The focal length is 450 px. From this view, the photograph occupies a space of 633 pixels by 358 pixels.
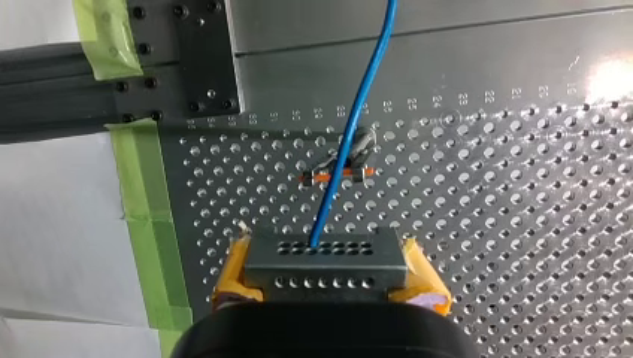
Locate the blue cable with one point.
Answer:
(356, 109)

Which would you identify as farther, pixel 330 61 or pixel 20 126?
pixel 20 126

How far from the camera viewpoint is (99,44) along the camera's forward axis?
40.8 cm

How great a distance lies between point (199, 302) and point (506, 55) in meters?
0.361

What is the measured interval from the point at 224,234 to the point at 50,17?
10.02 inches

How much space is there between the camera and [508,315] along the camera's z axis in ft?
1.313

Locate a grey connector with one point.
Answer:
(324, 258)

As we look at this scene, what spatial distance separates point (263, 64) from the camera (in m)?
0.389

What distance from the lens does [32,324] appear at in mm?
512

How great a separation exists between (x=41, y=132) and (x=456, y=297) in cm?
43.2

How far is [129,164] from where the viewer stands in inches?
17.17

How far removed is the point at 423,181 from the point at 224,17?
0.717 ft

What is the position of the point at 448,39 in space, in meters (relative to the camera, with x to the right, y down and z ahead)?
(0.103, -0.120, 0.356)

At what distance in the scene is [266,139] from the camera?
0.404 metres

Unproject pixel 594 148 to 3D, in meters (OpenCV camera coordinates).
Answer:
(0.217, -0.034, 0.355)

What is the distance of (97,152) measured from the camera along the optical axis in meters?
0.441

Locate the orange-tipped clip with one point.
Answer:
(324,178)

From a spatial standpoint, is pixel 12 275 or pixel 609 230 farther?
pixel 12 275

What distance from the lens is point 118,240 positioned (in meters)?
0.460

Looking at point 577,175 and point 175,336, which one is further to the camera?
point 175,336
